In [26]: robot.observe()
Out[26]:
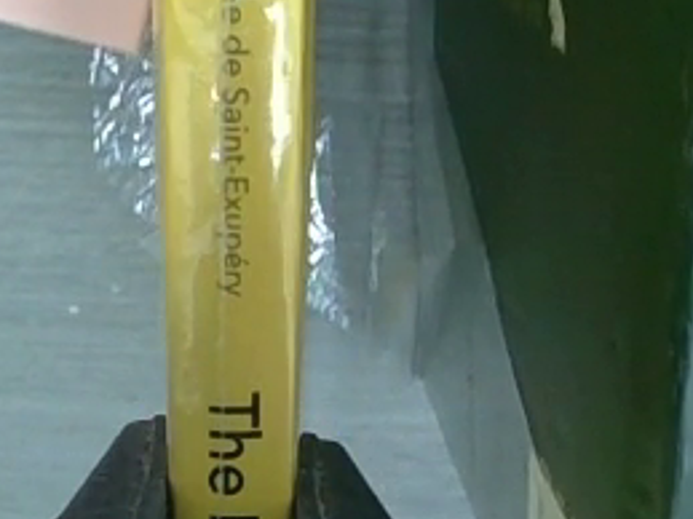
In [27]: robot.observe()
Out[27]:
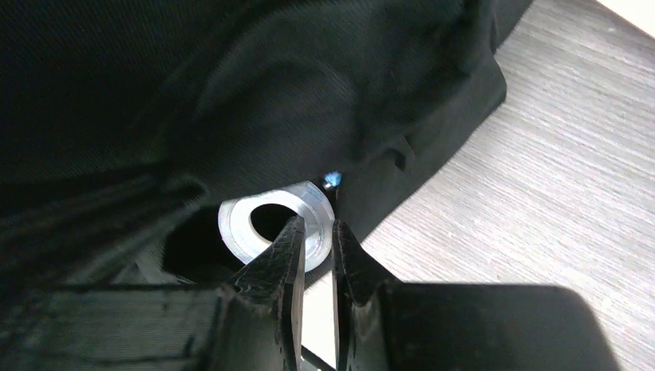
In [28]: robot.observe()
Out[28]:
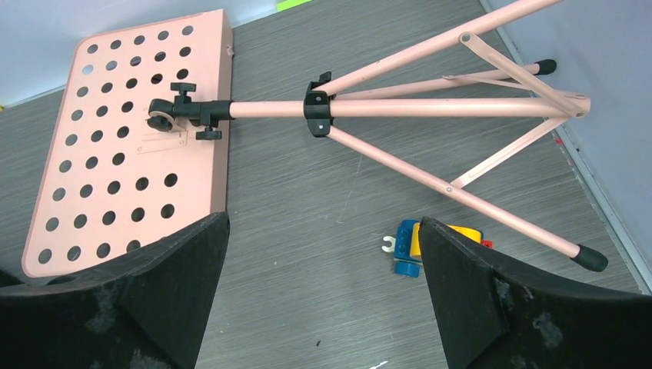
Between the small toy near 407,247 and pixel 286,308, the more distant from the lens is pixel 286,308.
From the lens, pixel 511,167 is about 403mm away.
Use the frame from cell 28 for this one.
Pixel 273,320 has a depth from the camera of 395mm.
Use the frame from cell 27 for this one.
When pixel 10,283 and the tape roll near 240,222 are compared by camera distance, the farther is the tape roll near 240,222.
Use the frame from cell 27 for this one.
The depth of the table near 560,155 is 238mm.
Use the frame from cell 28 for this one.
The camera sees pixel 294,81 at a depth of 507mm.
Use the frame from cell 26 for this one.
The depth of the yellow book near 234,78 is 104mm.
